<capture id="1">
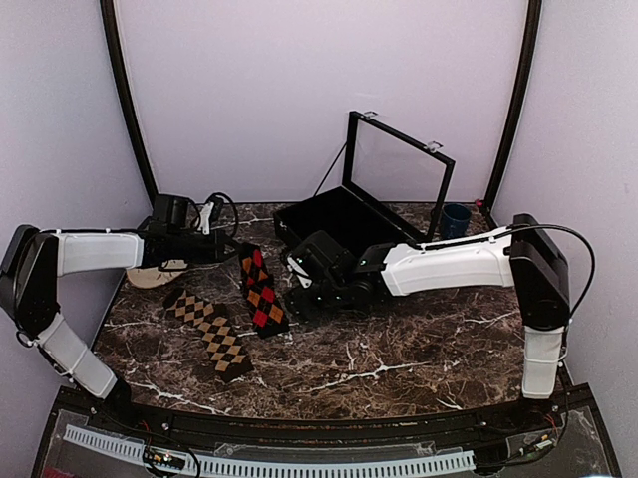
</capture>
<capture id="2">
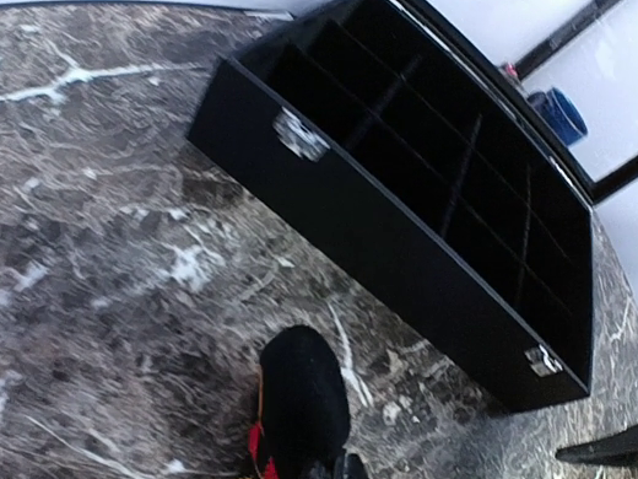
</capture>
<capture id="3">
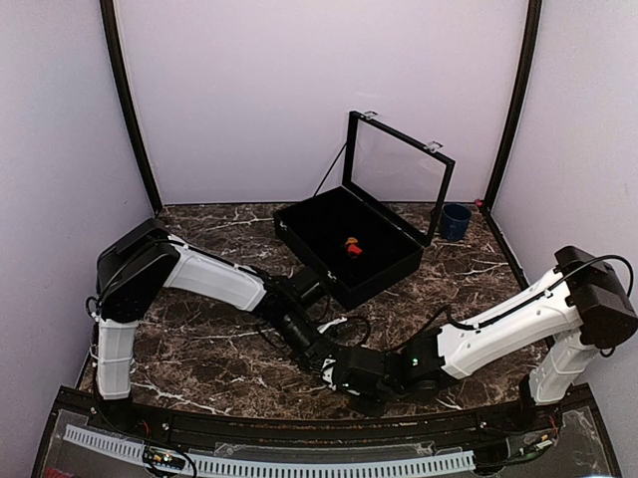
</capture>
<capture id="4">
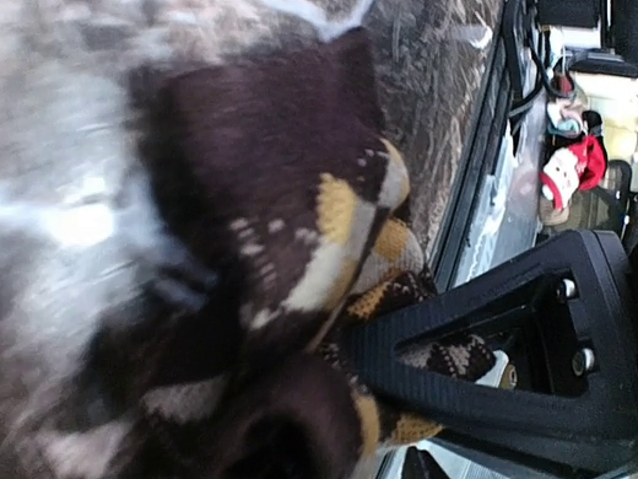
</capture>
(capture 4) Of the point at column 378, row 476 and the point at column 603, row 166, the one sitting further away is the point at column 603, row 166.
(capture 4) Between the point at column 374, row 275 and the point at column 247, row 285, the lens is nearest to the point at column 247, row 285.
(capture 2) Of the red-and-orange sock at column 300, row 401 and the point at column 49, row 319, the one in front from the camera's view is the red-and-orange sock at column 300, row 401.
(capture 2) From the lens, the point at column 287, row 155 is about 24.5 centimetres away.
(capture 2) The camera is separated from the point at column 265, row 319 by 24.8 centimetres.
